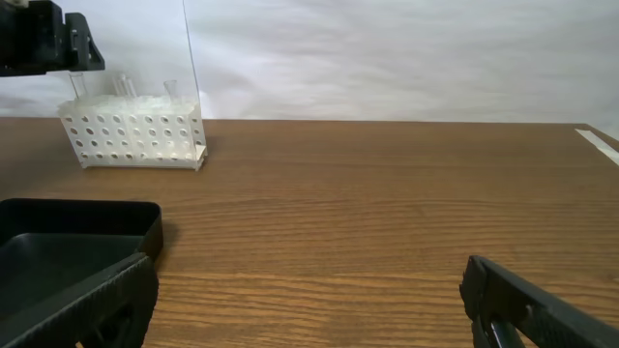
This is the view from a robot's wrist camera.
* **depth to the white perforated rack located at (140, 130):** 43.8 centimetres
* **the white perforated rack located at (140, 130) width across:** 9.8 centimetres
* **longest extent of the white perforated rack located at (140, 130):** 18.6 centimetres
